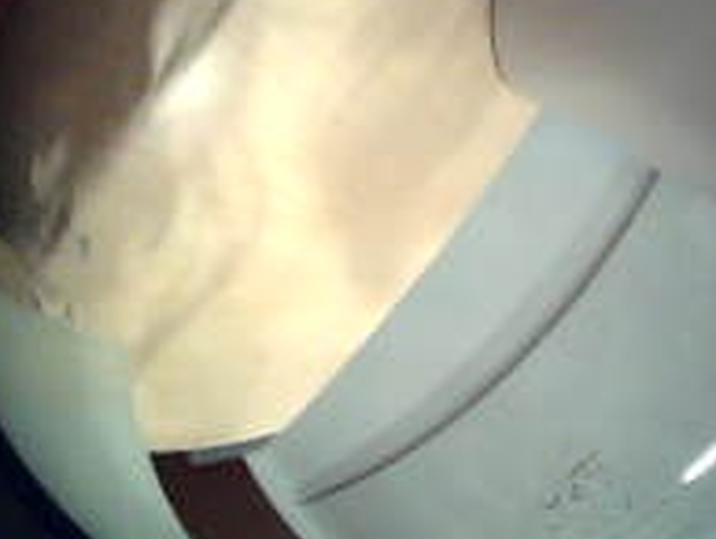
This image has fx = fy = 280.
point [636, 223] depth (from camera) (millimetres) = 408
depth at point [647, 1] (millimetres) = 29
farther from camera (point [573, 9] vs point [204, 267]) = point [204, 267]
